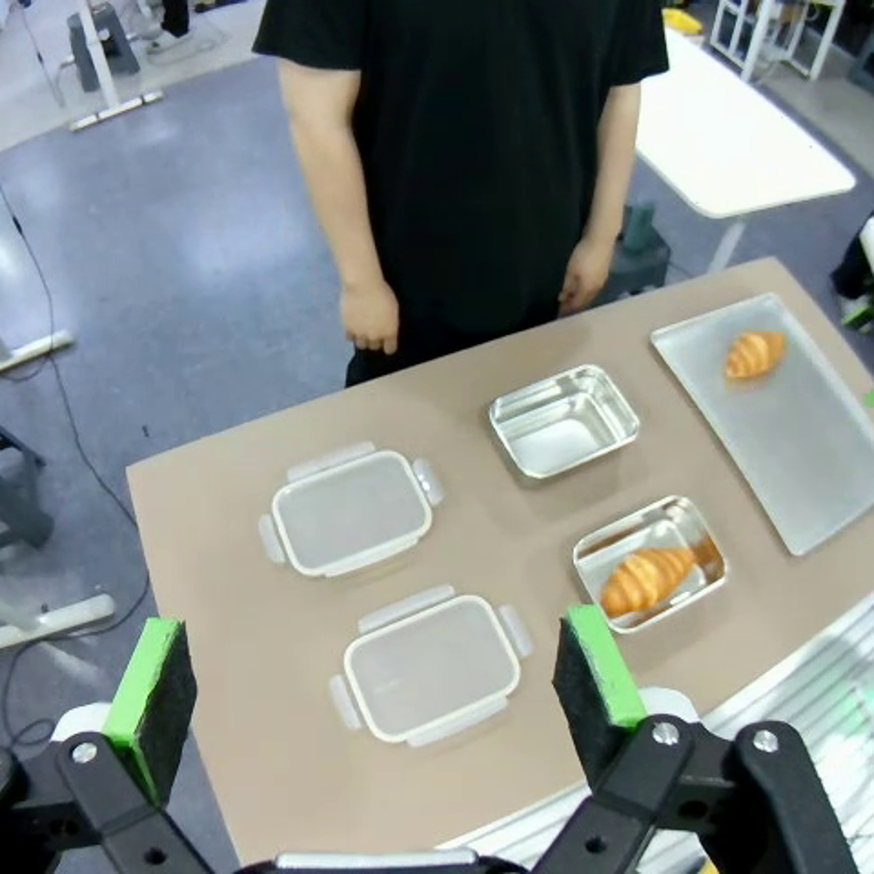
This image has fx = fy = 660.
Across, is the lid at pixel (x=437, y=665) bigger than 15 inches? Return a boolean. False
